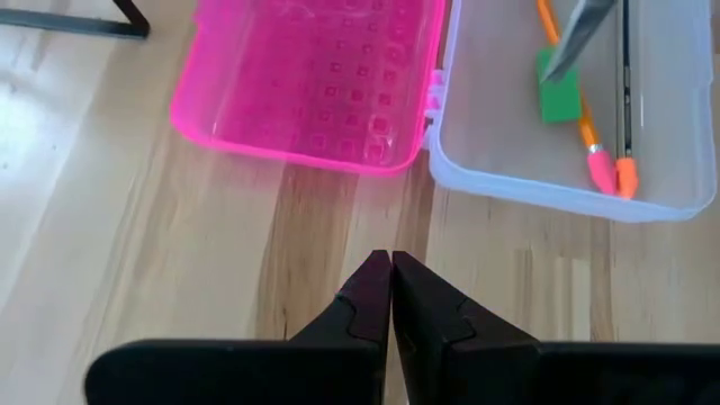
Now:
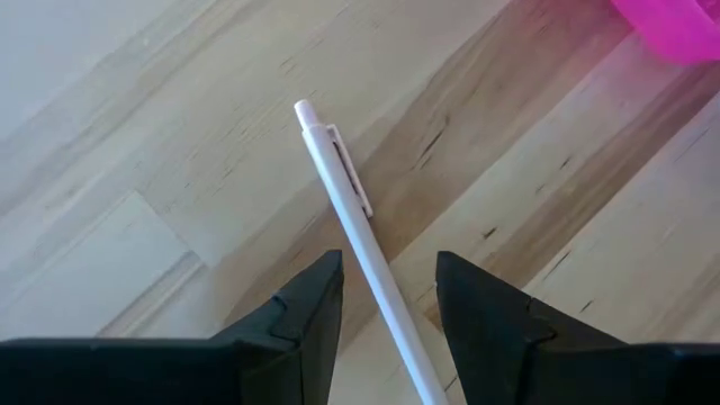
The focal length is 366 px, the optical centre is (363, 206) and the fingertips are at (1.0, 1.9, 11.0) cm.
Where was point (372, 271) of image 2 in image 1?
out of view
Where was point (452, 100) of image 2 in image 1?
[280, 295]
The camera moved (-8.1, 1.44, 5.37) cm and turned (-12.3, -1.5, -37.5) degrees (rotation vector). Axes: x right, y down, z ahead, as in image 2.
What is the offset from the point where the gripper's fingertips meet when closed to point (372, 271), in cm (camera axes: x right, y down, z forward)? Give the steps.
In image 1: out of view, so can't triangulate
Depth ≈ 13.7 cm
Right of the camera = (x - centre x) × depth / focal length = (372 - 363) × 13.7 / 366 = 0.3 cm
Down from the camera = (y - centre y) × depth / focal length = (271 - 206) × 13.7 / 366 = 2.4 cm
From the fingertips = (right, down, depth) - fingertips = (0.3, 2.4, 13.7) - (1.0, 1.9, 11.0) = (-0.7, 0.5, 2.7) cm
If I closed now, would that point be between the fingertips? no
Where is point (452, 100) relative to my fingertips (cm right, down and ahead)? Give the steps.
In image 1: (280, 295)
Lens distortion: small
With the camera's turn undone = (280, 295) rotated by (12.3, 1.5, 37.5) degrees = (279, 156)
Disparity in x = 279 - 452 = -173 px
Pixels from centre = 279 - 363 = -84 px
Depth = (focal length × move right - pixels from centre × move ahead) / disparity = (366 × (-8.1) - (-84) × 5.37) / (-173) = (-2964.6 - (-451.08)) / (-173) = -2513.52 / (-173) = 14.5 cm
Right of the camera = (x - centre x) × depth / focal length = (452 - 363) × 14.5 / 366 = 3.5 cm
Down from the camera = (y - centre y) × depth / focal length = (100 - 206) × 14.5 / 366 = -4.2 cm
From the fingertips = (right, down, depth) - fingertips = (3.5, -4.2, 14.5) - (1.0, 1.9, 11.0) = (2.5, -6.1, 3.5) cm
If I closed now, would that point be between the fingertips? no
